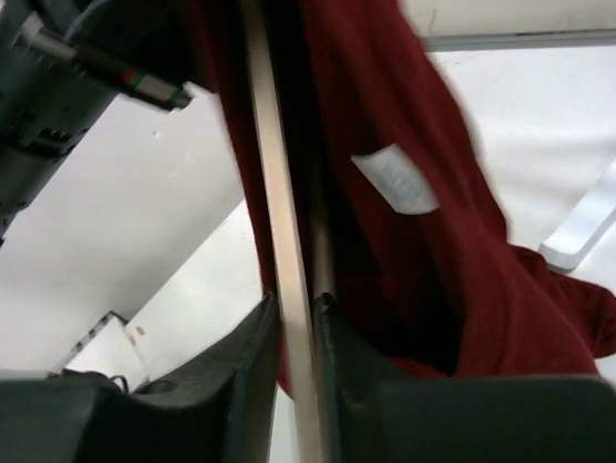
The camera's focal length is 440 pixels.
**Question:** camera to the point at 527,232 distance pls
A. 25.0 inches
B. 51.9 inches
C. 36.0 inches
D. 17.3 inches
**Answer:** D. 17.3 inches

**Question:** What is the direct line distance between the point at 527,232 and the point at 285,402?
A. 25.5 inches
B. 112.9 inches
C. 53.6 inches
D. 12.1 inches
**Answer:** D. 12.1 inches

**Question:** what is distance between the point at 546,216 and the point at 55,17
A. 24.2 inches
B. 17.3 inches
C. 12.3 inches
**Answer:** B. 17.3 inches

